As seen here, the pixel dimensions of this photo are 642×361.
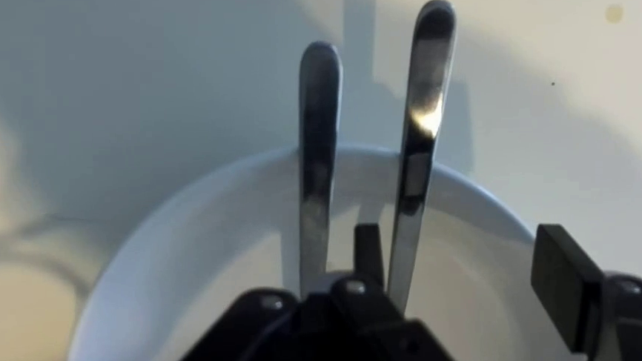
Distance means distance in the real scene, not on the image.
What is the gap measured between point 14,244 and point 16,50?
3.15 inches

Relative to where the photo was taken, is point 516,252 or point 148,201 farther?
point 148,201

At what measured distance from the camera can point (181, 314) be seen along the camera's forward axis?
21.2cm

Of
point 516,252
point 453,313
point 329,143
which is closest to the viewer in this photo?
point 329,143

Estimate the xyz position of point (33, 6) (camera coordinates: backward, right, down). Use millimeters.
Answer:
(-235, -117, -71)

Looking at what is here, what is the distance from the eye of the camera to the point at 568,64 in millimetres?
241

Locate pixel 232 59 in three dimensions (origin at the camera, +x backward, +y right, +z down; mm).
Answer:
(-237, -37, -51)

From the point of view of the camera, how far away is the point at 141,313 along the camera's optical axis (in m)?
0.197

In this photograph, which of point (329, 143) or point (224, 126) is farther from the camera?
point (224, 126)

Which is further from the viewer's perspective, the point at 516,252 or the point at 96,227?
the point at 96,227

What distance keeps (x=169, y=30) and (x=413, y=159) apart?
121 millimetres

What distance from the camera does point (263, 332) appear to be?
0.107 metres

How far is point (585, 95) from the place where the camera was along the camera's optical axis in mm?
241

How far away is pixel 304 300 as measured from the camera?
12.8 centimetres

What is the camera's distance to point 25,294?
0.766 ft

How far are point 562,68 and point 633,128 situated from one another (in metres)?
0.044

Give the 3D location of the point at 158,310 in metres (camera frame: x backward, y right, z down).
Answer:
(-0.203, -0.059, 0.048)

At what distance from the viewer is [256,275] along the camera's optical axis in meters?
0.225

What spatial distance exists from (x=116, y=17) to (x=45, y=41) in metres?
0.030

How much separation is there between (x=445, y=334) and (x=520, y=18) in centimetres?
14.4

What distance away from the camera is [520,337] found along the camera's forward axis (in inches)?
8.53

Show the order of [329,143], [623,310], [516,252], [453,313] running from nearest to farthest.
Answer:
[623,310] < [329,143] < [516,252] < [453,313]

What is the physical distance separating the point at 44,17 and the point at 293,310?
18.6cm
